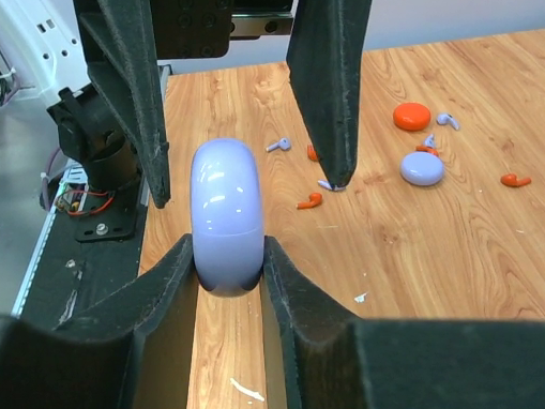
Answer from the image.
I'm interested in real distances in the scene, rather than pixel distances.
How far does the spot at (133, 344) sit from the spot at (103, 184)? Answer: My estimate is 481 millimetres.
What's the length of the vector from the spot at (210, 97) to the spot at (126, 8)? Answer: Somewhere around 571 millimetres.
farther from camera: the spot at (369, 66) or the spot at (126, 8)? Answer: The spot at (369, 66) is the farther one.
If you measured from the camera, how much farther would the spot at (538, 261) be than the spot at (133, 344)? Answer: About 365 millimetres further away.
For my depth test, please say which of the spot at (210, 97) and the spot at (103, 184) is the farther object. Answer: The spot at (210, 97) lies farther out.
So how far away from us is the spot at (346, 334) in this picture? Answer: That's 39 millimetres.
